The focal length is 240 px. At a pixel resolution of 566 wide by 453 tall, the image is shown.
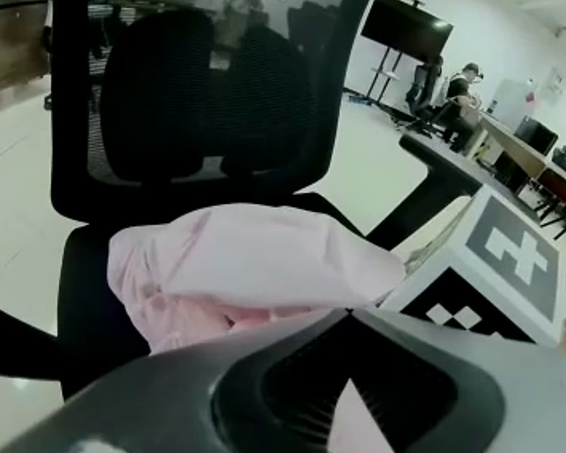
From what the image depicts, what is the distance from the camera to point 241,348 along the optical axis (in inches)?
3.13

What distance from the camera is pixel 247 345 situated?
0.082 m

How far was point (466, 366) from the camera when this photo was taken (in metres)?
0.054

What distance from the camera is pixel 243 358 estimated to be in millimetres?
74
